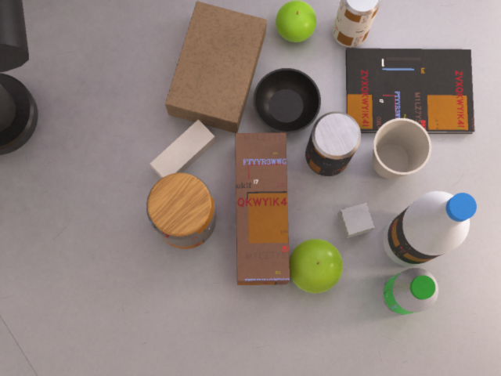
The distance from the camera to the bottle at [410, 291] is 4 feet.
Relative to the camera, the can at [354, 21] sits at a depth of 4 feet.
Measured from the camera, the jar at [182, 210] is 4 feet away.
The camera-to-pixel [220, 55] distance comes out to 4 feet.
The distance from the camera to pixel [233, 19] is 4 feet.
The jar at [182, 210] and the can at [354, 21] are 1 foot apart.
